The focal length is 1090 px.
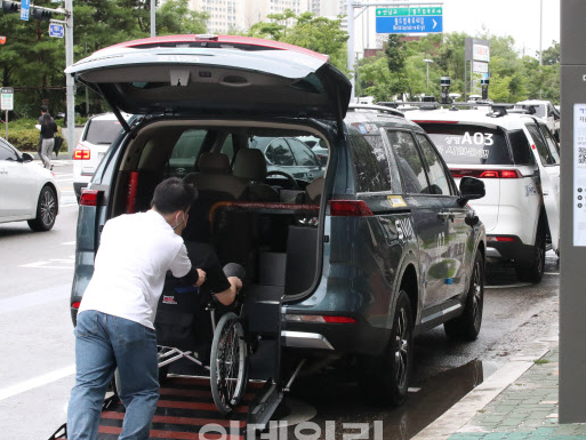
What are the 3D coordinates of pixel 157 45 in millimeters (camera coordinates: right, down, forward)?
(-789, -1014, 6309)

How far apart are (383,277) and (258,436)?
1209 mm

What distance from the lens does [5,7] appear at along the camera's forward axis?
35.1 meters

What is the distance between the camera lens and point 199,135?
8.12 m

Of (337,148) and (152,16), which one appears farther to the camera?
(152,16)

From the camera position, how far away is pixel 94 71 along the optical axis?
622cm

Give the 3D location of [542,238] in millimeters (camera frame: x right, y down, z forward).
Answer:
(2974, 218, 12975)

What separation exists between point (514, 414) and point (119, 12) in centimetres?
5304

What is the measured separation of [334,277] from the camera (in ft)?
20.8

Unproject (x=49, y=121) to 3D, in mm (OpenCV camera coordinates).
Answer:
(-7590, -3064, 33886)

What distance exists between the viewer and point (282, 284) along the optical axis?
7.34m

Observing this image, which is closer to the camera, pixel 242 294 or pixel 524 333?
pixel 242 294

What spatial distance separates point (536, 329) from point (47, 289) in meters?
5.20

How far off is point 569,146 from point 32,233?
511 inches

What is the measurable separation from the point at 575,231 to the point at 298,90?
6.00 ft

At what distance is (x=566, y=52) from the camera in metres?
5.75

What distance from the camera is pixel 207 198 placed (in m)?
7.32

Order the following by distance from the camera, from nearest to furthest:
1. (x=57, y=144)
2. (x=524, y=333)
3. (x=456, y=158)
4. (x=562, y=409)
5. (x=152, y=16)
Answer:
(x=562, y=409)
(x=524, y=333)
(x=456, y=158)
(x=57, y=144)
(x=152, y=16)

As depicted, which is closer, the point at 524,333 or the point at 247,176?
the point at 247,176

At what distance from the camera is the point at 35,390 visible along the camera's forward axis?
7.45 meters

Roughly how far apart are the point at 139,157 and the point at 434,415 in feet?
8.39

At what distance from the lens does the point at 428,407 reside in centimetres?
719

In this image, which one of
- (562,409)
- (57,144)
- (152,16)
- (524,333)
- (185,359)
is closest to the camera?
(562,409)
